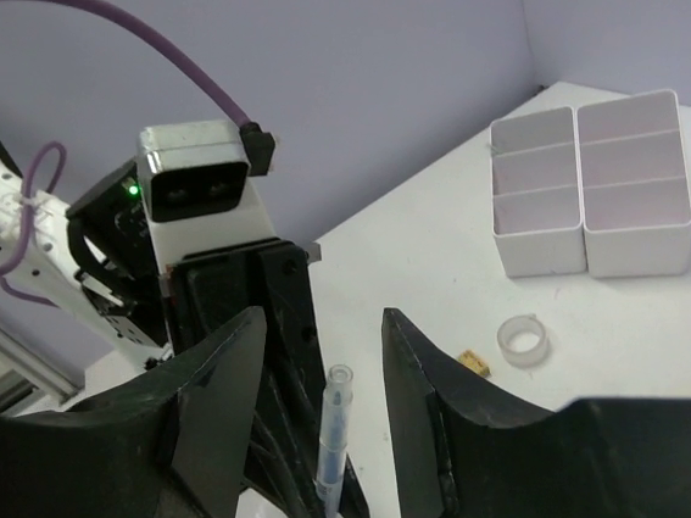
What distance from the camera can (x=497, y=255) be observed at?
0.619 meters

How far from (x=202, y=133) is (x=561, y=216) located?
46.2 cm

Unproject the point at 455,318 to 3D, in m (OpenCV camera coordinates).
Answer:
(0.131, 0.071, 0.572)

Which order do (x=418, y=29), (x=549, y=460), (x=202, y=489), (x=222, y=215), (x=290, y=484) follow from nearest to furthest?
(x=549, y=460), (x=202, y=489), (x=290, y=484), (x=222, y=215), (x=418, y=29)

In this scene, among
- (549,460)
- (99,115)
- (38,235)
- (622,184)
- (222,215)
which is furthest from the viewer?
(99,115)

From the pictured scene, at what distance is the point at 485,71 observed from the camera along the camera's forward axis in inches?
34.09

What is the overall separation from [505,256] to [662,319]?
167mm

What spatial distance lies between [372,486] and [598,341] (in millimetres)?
266

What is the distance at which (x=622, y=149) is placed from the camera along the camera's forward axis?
0.513 meters

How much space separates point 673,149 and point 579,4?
37.1cm

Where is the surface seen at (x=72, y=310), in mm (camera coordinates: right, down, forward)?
(-267, 50, 461)

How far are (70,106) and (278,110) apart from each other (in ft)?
0.937

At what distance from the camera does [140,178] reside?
19.4 centimetres

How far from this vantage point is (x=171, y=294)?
21.2cm

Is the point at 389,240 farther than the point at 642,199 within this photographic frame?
Yes

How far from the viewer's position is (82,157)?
645 mm

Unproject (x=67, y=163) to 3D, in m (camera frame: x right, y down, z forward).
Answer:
(-0.378, -0.129, 0.640)

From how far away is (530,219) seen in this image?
1.839 feet

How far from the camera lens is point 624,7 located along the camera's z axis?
0.675 m

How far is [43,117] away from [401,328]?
0.665m

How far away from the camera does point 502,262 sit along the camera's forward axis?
0.570 meters

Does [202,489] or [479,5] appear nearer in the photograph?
[202,489]

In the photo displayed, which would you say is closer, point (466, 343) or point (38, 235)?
point (38, 235)
